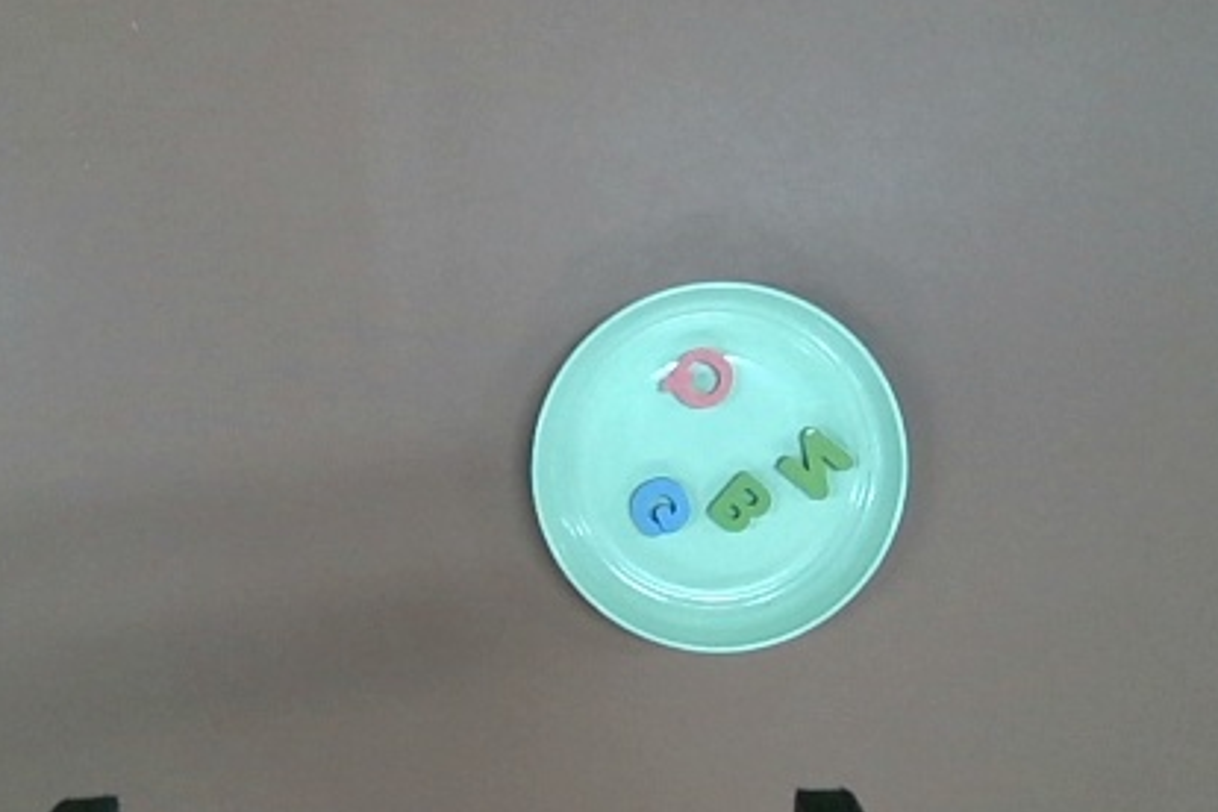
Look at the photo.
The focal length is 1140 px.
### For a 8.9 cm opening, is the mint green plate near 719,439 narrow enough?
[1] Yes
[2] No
[2] No

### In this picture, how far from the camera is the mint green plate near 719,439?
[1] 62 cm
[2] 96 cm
[1] 62 cm

